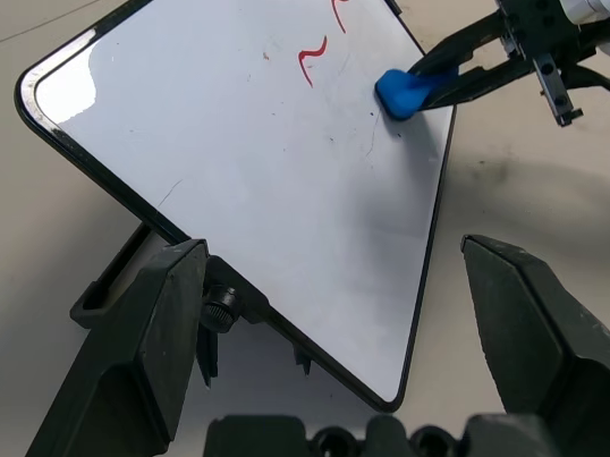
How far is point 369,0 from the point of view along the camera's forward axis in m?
0.32

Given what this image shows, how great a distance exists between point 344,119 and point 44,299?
0.18 m

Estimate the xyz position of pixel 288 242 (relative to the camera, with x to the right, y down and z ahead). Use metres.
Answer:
(-0.007, 0.006, 0.190)

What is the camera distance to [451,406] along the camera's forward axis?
0.691ft

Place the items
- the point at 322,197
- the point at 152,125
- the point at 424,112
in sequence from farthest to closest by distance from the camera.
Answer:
1. the point at 424,112
2. the point at 322,197
3. the point at 152,125

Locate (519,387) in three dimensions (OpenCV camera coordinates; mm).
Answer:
(42, 31, 86)

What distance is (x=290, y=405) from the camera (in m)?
0.20

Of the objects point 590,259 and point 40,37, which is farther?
point 40,37

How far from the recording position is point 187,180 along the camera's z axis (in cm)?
16.3

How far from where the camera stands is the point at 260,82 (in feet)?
0.69

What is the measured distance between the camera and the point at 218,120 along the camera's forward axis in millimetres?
183

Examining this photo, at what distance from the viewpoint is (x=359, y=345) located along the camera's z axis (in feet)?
0.66

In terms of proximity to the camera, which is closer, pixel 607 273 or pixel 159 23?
pixel 159 23

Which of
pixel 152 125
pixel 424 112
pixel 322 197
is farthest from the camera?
pixel 424 112

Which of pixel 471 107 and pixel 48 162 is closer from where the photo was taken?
pixel 48 162

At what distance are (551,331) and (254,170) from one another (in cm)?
13.5

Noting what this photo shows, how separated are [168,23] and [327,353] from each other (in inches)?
5.82

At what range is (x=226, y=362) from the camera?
21.2 cm

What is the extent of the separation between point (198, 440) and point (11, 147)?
22.4cm

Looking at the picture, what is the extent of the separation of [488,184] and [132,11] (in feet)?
0.83

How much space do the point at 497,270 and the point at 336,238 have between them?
11.9cm

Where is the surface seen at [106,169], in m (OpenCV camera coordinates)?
(-0.063, -0.019, 0.143)

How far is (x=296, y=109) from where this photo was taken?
0.22 m
